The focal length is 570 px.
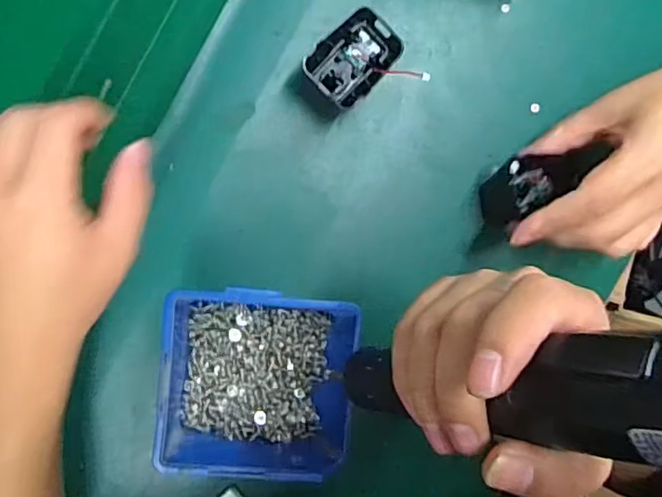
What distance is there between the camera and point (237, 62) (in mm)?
391

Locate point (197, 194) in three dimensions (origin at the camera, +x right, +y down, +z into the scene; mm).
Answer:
(-92, -37, 391)

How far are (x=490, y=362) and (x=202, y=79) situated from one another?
0.936 feet

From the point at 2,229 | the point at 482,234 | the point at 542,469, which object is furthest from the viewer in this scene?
the point at 482,234

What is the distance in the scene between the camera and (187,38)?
0.40 meters

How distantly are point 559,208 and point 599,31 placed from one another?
0.17 meters

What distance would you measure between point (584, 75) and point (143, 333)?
1.216ft

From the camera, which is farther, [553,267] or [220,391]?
[553,267]

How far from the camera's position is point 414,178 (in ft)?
1.38

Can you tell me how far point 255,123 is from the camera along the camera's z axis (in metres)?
0.40

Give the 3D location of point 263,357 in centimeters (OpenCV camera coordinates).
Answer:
(-4.6, 7.4, 38.5)

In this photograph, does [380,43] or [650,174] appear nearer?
[650,174]

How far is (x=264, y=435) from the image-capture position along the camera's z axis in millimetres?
380

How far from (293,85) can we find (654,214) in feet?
0.80

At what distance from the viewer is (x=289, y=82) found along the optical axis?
0.40 metres

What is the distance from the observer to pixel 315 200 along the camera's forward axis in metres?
0.41

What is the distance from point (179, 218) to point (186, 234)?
0.01 meters

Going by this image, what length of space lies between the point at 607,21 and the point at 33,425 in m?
0.47

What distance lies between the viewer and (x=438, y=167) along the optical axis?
1.383 feet

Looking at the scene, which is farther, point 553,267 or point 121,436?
point 553,267

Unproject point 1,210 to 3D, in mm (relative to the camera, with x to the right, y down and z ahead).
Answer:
(-147, -17, 245)

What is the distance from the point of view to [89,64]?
0.38 meters

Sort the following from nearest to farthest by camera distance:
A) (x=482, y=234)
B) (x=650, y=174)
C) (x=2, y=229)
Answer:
(x=2, y=229) → (x=650, y=174) → (x=482, y=234)
